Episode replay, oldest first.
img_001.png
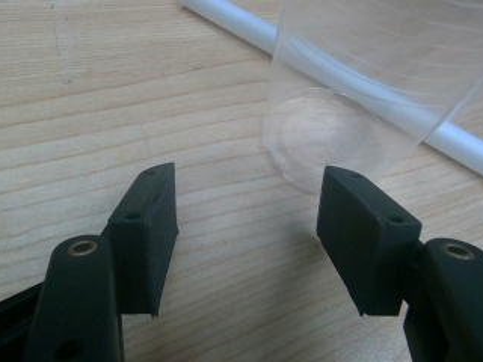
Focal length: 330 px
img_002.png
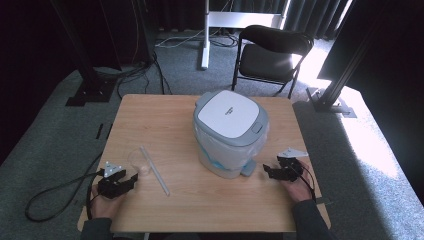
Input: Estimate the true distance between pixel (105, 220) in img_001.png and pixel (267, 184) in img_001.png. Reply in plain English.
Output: Roughly 5.8 centimetres.
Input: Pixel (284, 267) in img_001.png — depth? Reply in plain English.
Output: The depth is 10.8 centimetres.
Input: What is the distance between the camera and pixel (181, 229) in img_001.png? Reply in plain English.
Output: I'd say 10.9 centimetres.
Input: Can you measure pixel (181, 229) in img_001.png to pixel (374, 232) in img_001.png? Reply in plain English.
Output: Roughly 6.1 centimetres in a straight line.
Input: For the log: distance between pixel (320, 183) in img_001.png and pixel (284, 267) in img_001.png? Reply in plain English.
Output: ~3.4 centimetres
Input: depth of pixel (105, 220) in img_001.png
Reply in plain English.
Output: 10.6 centimetres, roughly.
